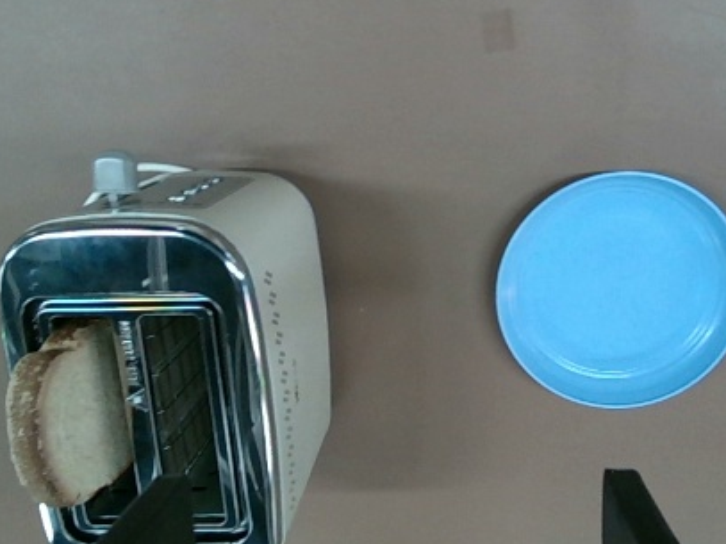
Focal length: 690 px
Prompt: Is 73 cm forward too far, in the sense that the gripper's fingertips would go past the blue plate seen at (623, 289)?
Response: yes

Prompt: Find the blue plate seen at (623, 289) in the image. Is the toaster to the right or left of it?
Response: left

